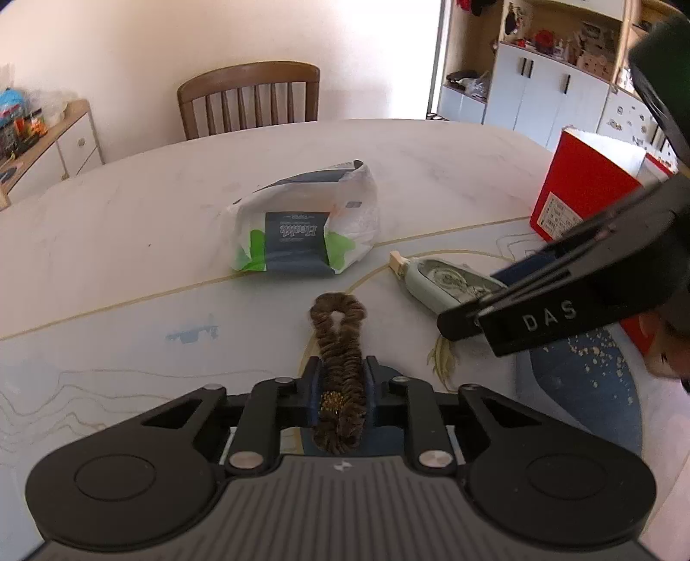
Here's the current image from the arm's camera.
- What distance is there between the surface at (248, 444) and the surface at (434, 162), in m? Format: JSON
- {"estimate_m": 0.390}
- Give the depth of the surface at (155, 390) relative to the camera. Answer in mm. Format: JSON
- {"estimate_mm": 157}
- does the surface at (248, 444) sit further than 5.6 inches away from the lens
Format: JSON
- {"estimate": false}
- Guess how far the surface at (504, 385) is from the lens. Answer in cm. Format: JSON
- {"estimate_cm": 17.1}
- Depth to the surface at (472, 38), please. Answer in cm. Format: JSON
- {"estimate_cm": 220.8}
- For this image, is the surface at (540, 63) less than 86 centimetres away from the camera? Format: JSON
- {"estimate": false}
